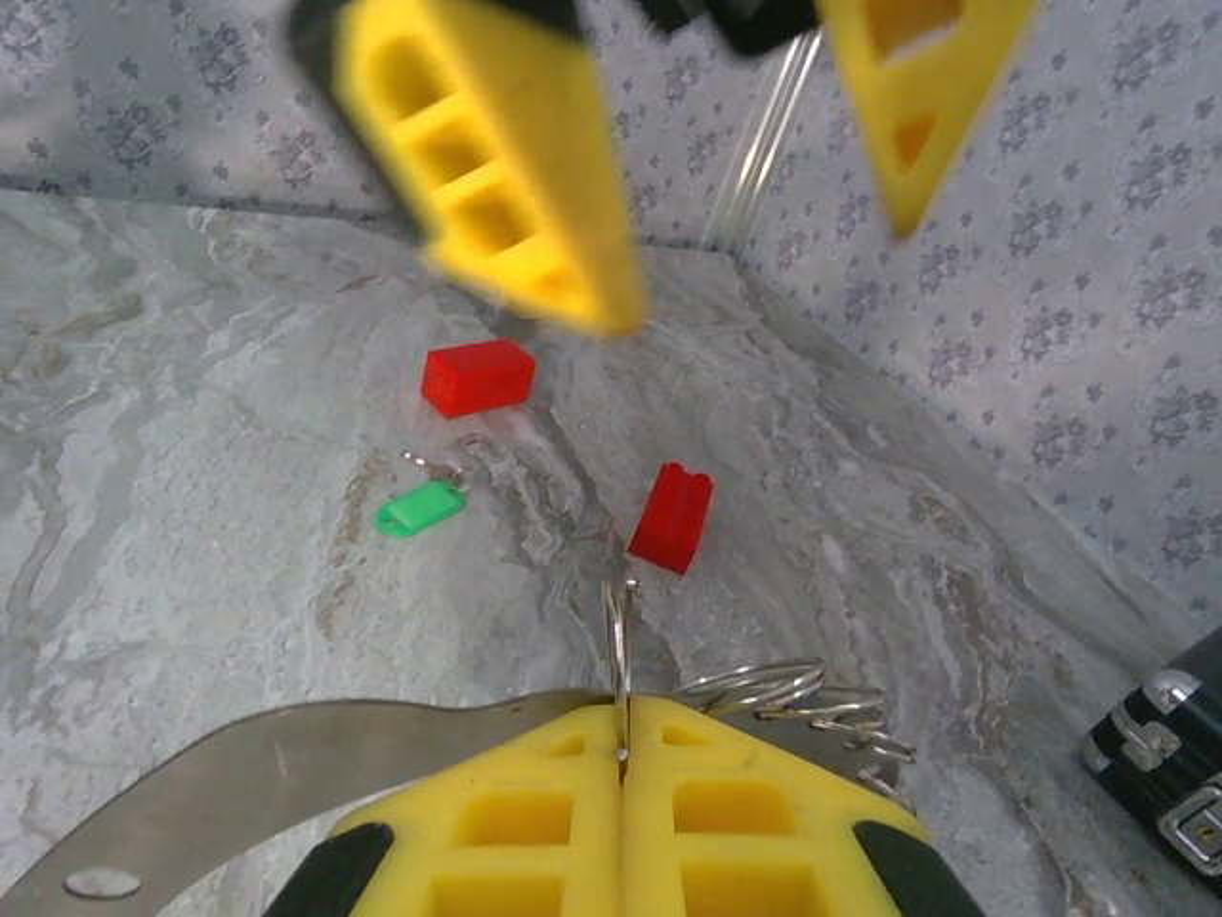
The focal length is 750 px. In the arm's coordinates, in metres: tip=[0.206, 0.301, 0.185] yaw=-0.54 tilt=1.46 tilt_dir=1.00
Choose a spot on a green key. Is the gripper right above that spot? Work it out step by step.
Green key: at (422, 507)
Spot straight below the gripper: below the image
Gap right in the image ≈ -0.052 m
Gap up in the image ≈ 0.232 m
Image right, in the arm's axes = (cos(yaw), sin(yaw)) = (cos(-0.54), sin(-0.54)) = (0.858, -0.514)
Image up, in the arm's axes = (-sin(yaw), cos(yaw)) = (0.514, 0.858)
Move = gap right × image right + gap up × image up = -0.052 × (0.858, -0.514) + 0.232 × (0.514, 0.858) = (0.075, 0.226) m
Goal = tip + move = (0.206, 0.301) + (0.075, 0.226) = (0.281, 0.527) m
Length of the move = √(0.075² + 0.226²) = 0.238 m
Lined up (within 0.02 m)? 0.238 ≥ 0.02, so no
